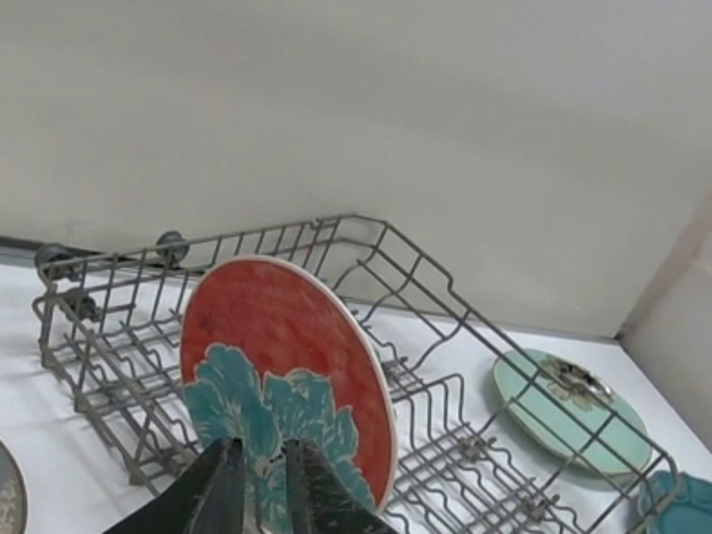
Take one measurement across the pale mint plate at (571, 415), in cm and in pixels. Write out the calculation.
True span ≈ 19.7 cm
Opposite edges: (494, 367), (649, 460)
Span in pixels = sqrt((649 - 494)^2 + (460 - 367)^2) = 181 px
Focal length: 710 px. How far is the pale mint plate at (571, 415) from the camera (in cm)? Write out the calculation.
Distance = focal length * true span / span in pixels = 710 * 19.7 / 181 = 77.3 cm
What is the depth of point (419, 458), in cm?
67.4
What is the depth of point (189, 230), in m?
0.764
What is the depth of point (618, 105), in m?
0.800
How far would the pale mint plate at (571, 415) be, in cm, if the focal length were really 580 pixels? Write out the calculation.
Distance = focal length * true span / span in pixels = 580 * 19.7 / 181 = 63.1 cm
